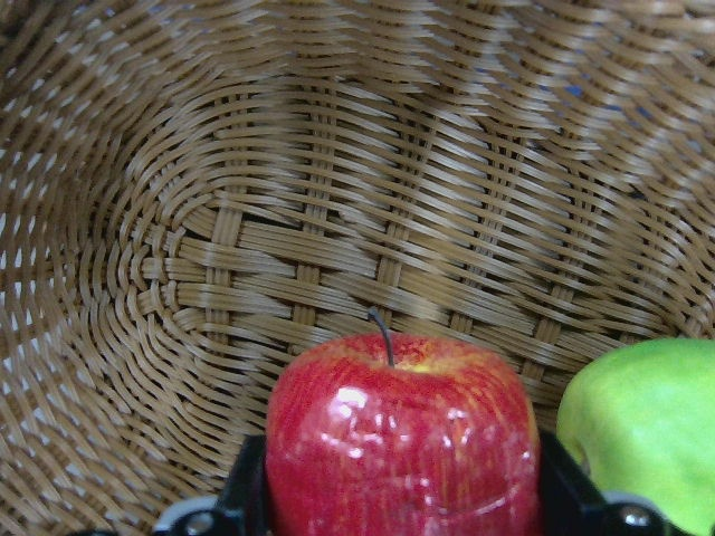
Question: red apple visible?
Answer: Yes.

Question: Along the viewing direction, how far away is the green apple? Round it.
Answer: 6 inches.

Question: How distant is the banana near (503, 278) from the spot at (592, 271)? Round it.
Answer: No banana in view.

